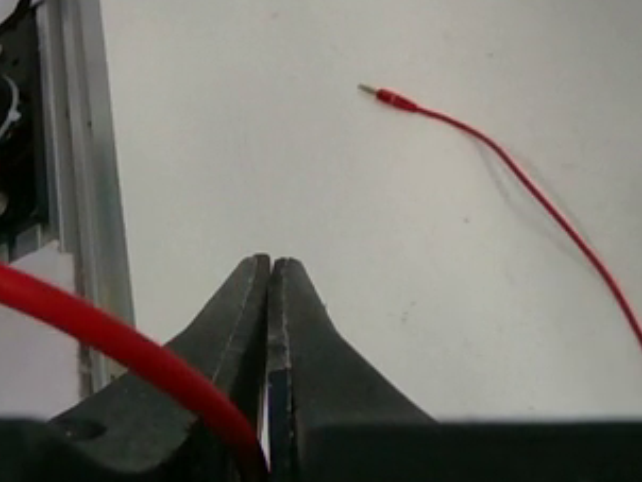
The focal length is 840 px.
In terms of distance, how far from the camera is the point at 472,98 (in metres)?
0.436

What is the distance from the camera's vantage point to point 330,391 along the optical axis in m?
0.087

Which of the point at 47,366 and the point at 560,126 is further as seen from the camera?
the point at 47,366

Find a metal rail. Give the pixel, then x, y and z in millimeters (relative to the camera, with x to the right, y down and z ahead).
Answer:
[83,151], at (-165, -62, 572)

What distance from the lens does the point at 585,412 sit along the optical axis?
0.355 m

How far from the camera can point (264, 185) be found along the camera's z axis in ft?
1.578

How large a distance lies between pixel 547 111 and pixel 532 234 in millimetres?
66

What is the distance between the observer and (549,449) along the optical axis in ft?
0.109

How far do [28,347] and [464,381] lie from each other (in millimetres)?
281

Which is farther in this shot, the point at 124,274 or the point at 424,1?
the point at 124,274

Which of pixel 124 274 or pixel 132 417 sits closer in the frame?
pixel 132 417

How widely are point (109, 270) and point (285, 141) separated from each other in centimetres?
13.9

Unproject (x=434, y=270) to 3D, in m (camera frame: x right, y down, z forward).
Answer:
(0.055, 0.014, 0.411)

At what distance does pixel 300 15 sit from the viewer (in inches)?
20.39

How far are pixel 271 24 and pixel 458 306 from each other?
235mm

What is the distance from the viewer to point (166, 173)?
521mm

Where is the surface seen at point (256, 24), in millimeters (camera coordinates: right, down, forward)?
(-42, -141, 534)

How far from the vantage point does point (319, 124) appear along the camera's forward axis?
478 mm
